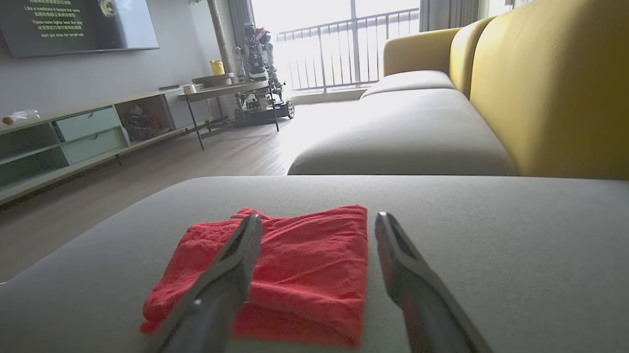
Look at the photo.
Prompt: What distance is the point at <570, 203> from the camera at in feet?
Response: ~1.1 feet.

Prompt: Does the point at <610, 5> appear closer to the camera than the point at <200, 83> in this picture?
Response: Yes.

Prompt: The point at <472, 336> to the point at <337, 96>, how far in feet?
Response: ~13.4 feet.

Prompt: Looking at this photo, what's the depth of the point at <290, 84> in feet?
Response: ~14.3 feet.

Prompt: The point at <90, 100> to the point at <570, 203>, how far in feet?
Response: ~9.7 feet.

Prompt: how far away is the point at <337, 96> from the camera in this shot
Use feet.
Response: ~13.1 feet.

Prompt: How much distance lies between the point at <610, 5> and the point at <290, 84>, point to point in feet?
Response: ~13.6 feet.

